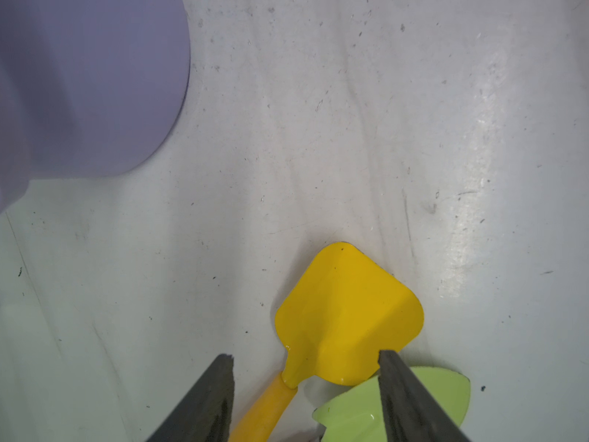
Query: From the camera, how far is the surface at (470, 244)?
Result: Its depth is about 15cm.
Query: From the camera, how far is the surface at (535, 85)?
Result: Its depth is about 13cm.
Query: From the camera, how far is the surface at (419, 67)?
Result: Its depth is about 14cm.
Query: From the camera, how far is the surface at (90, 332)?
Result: Its depth is about 20cm.
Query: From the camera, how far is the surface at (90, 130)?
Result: Its depth is about 12cm.
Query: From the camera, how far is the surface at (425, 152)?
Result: Its depth is about 15cm.
